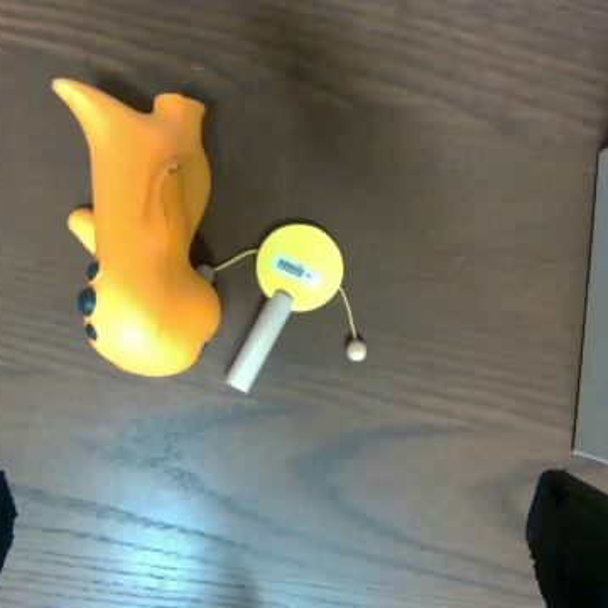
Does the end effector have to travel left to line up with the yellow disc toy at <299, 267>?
no
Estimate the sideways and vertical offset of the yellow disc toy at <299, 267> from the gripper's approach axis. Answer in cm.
right 2.1 cm / down 4.6 cm
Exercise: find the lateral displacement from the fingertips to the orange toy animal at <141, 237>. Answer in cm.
left 5.6 cm
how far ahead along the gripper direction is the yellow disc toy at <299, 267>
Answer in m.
0.219 m
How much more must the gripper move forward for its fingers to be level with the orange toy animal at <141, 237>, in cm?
17.0 cm
